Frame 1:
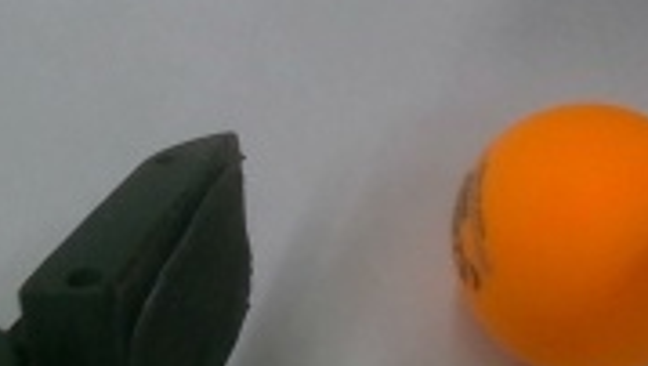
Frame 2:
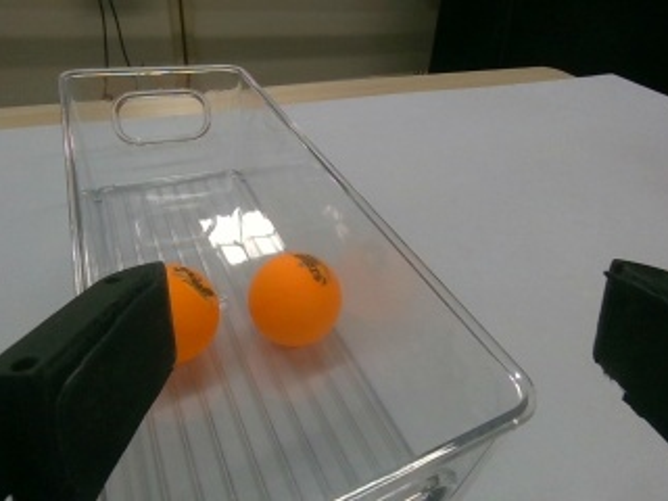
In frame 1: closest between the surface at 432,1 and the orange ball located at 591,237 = The orange ball located at 591,237.
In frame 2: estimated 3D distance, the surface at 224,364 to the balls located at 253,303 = 3.2 centimeters.
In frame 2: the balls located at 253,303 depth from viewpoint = 18.9 centimeters.
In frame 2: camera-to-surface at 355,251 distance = 19.0 centimeters.
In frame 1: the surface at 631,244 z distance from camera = 9.7 centimeters.
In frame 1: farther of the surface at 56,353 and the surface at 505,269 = The surface at 505,269.
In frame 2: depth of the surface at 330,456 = 17.1 centimeters.
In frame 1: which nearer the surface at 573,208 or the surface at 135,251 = The surface at 135,251.
